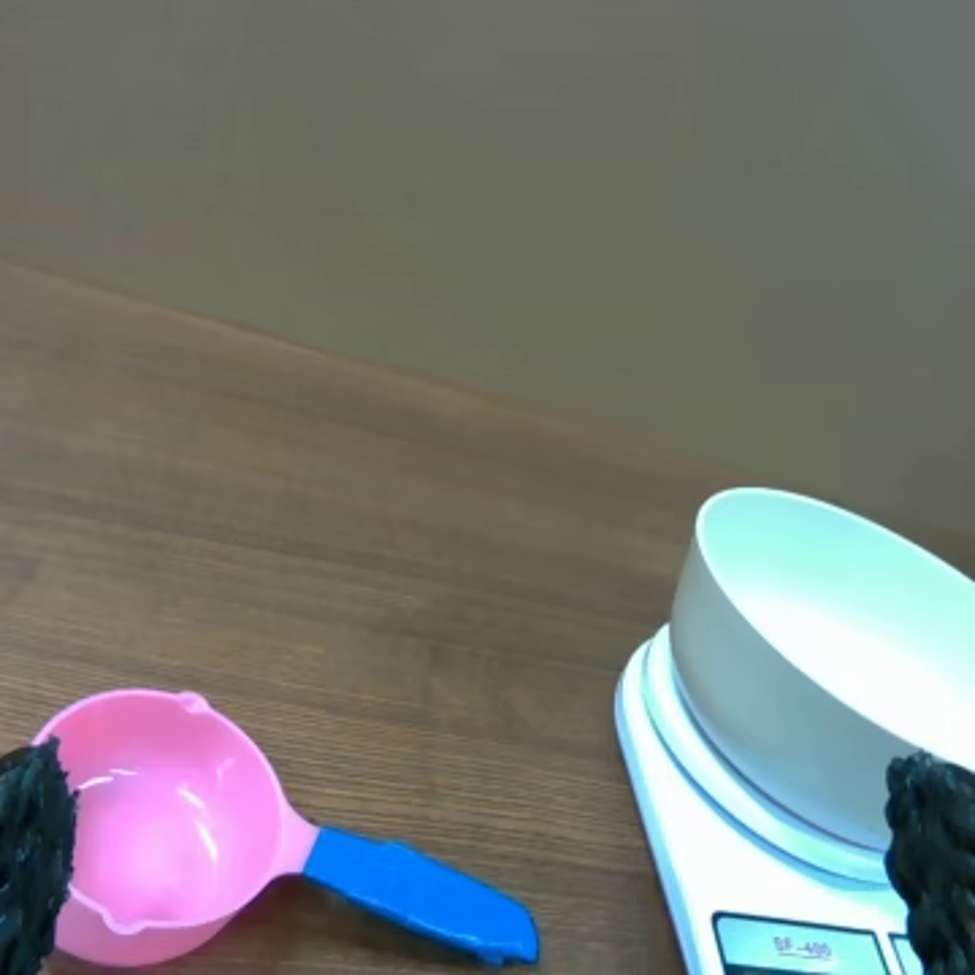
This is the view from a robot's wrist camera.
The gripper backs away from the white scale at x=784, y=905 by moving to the left.
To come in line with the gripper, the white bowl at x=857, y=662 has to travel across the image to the left.
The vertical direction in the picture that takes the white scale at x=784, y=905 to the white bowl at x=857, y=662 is up.
